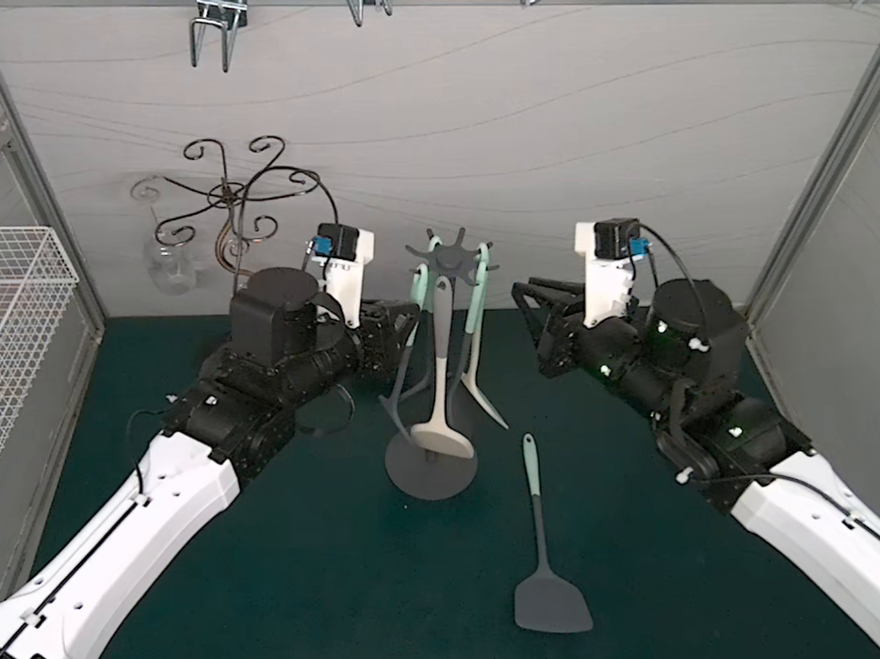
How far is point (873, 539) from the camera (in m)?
0.466
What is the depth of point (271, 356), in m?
0.538
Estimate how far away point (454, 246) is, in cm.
75.1
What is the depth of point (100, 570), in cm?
44.8
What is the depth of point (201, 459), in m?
0.504
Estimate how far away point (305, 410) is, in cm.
60.5
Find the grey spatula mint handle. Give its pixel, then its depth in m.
(546, 602), 0.886 m
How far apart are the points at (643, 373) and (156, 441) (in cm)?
39.1
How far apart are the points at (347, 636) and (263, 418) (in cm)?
45.2
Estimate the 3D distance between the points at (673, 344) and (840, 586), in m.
0.200
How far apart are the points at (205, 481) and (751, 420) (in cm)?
41.3
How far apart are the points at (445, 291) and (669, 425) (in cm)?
27.3
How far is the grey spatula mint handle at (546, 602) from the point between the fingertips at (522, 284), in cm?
43.4
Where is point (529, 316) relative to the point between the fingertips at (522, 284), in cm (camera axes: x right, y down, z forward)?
0.3, 3.4, -2.3
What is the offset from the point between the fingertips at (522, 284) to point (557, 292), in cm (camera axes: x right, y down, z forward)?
2.2, 1.5, -5.7
